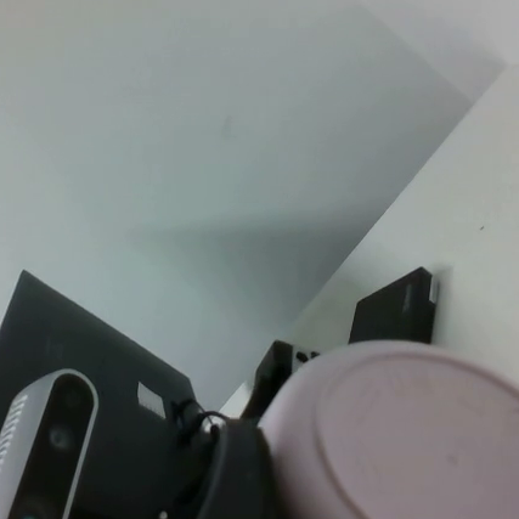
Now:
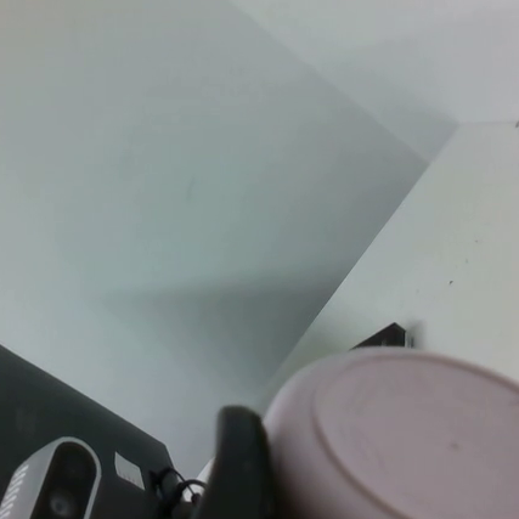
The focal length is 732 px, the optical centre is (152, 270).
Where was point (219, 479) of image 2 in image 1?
on the gripper
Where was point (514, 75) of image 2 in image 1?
out of view
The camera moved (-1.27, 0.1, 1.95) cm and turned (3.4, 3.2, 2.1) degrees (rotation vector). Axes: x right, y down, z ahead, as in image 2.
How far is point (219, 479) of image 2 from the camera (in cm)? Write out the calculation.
Same point in image 1: it moves with the camera, so can't triangulate
Estimated depth: about 8.9 cm
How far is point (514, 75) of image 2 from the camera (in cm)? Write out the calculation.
Same point in image 1: out of view, so can't triangulate
Estimated depth: about 60.4 cm
